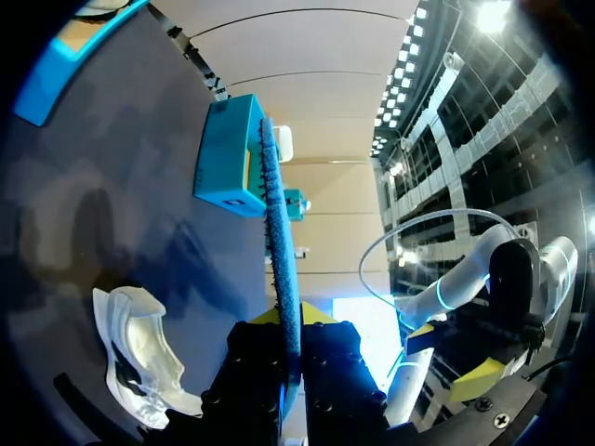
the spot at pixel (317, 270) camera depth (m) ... 2.28
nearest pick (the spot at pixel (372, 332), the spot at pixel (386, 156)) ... spot at pixel (372, 332)
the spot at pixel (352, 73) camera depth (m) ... 1.46
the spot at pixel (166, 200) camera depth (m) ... 0.34
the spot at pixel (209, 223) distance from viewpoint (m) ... 0.52
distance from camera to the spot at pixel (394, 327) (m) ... 1.50
